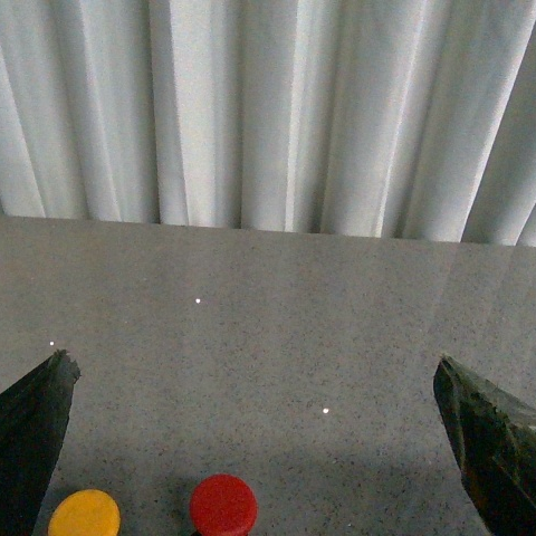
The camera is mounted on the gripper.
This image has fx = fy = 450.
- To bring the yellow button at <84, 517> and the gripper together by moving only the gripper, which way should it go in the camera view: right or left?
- Left.
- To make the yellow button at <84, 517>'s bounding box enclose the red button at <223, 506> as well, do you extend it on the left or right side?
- Right.
